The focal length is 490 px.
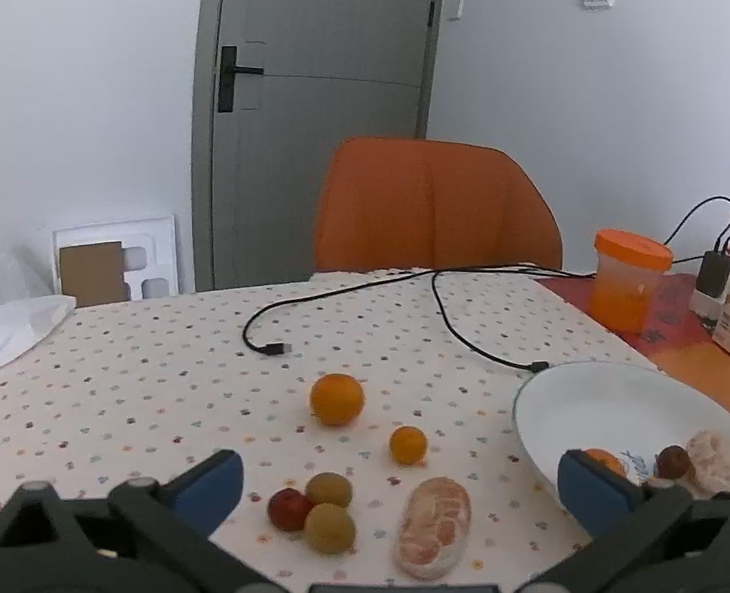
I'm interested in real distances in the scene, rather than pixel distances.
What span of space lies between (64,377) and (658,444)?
0.501 meters

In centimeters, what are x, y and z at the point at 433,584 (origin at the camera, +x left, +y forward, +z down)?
(-3.4, 22.5, 15.3)

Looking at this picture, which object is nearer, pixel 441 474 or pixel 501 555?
pixel 501 555

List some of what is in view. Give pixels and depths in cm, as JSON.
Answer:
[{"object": "pomelo", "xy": [433, 526], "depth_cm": 23.7}]

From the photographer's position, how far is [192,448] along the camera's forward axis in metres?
0.305

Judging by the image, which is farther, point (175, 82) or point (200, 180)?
point (200, 180)

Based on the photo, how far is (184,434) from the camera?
0.317 metres

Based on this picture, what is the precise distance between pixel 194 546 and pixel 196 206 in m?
1.705

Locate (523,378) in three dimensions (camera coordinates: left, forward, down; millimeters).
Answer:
(-142, 416, 73)

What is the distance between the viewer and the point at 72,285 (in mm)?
1486

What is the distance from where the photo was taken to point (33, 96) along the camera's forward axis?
1.255 meters

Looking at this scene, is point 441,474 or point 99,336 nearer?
point 441,474

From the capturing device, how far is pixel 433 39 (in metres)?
1.695

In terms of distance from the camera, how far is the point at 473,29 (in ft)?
4.843

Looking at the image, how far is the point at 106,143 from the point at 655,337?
164.4cm

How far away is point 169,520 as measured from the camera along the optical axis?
0.077 m

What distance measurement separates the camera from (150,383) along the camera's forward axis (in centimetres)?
37.1

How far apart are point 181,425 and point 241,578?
0.293m
